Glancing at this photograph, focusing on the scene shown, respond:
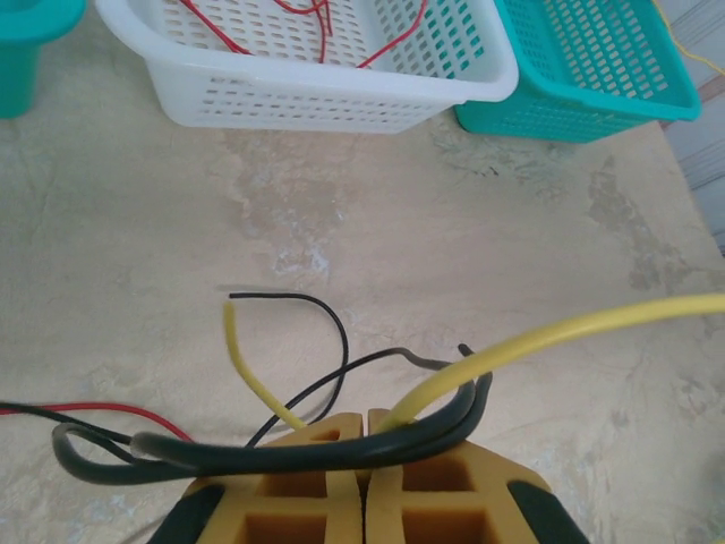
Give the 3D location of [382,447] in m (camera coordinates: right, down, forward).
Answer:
(0.004, 0.027, 0.066)

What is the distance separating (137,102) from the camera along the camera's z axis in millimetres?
294

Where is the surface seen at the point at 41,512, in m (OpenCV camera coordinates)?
(-0.149, 0.115, 0.206)

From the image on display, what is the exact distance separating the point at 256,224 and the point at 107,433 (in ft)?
0.495

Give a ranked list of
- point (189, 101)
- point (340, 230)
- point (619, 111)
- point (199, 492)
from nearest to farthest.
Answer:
point (199, 492) → point (189, 101) → point (340, 230) → point (619, 111)

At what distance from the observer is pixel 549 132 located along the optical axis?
17.55 inches

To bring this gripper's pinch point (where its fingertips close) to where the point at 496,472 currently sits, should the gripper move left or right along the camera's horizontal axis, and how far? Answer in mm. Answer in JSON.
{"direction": "right", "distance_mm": 20}

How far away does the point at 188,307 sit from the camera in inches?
10.45

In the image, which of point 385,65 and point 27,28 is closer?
point 27,28

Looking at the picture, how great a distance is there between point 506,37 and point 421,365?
0.247 m

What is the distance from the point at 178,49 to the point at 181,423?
0.628 feet

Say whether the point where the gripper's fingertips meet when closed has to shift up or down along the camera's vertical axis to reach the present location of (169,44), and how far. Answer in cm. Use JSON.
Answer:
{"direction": "up", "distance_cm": 13.5}

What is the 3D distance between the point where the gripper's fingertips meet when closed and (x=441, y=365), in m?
0.247

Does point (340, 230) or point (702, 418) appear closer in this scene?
point (340, 230)

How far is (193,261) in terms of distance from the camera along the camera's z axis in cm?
27.6

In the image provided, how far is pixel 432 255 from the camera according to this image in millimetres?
361

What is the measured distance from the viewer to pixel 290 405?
10.73 inches

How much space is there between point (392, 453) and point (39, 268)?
0.820 feet

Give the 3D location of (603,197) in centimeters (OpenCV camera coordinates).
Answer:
(27.9, -8.1, 49.8)

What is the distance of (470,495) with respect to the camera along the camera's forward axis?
60mm

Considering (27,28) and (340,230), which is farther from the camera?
(340,230)

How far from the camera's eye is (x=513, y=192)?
432 mm

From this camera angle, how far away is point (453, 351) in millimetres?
339

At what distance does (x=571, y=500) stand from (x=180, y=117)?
400mm

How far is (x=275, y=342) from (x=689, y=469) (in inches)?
16.20

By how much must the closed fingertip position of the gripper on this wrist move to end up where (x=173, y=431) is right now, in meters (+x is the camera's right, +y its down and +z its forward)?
(-0.101, 0.054, 0.145)

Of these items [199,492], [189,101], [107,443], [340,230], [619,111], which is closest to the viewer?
[199,492]
